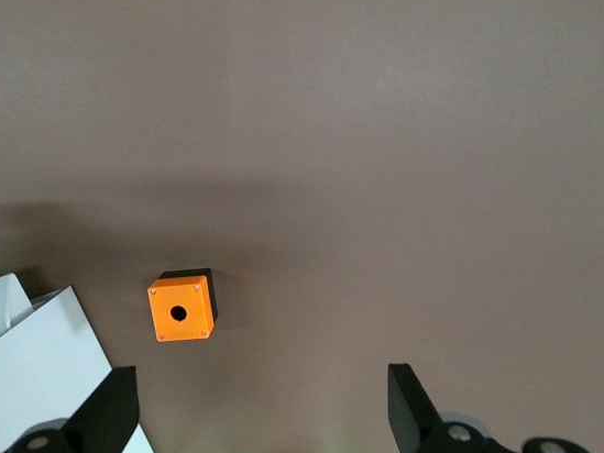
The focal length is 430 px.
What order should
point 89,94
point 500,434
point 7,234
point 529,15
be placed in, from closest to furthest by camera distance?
point 529,15, point 89,94, point 7,234, point 500,434

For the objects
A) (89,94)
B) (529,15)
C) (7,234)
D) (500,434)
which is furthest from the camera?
(500,434)

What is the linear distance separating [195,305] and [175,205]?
14.1 cm

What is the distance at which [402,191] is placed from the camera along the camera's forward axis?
0.575 m

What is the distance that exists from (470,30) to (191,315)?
1.659ft

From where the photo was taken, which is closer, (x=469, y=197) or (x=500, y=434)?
(x=469, y=197)

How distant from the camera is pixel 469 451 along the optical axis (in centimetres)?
9.9

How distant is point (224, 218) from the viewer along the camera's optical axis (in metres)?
0.589

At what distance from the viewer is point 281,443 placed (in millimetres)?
678

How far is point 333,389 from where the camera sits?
2.136 feet

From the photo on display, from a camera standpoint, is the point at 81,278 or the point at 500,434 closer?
the point at 81,278

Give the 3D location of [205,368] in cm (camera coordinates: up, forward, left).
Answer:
(-21.7, 64.8, 14.8)

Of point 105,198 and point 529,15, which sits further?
point 105,198

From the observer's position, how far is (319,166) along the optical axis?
0.569 meters

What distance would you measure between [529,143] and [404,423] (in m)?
0.528

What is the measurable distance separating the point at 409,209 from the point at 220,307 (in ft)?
0.994

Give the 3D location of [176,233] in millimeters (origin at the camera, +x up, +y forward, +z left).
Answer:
(-10, 596, 177)

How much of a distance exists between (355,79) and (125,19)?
303mm

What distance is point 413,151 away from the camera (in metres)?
0.561

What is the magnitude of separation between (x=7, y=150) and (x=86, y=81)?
0.500 ft

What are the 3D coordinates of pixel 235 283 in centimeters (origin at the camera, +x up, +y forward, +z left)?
(-8.1, 61.2, 9.5)

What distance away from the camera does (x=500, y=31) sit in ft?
1.714

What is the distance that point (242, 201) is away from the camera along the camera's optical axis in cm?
58.3
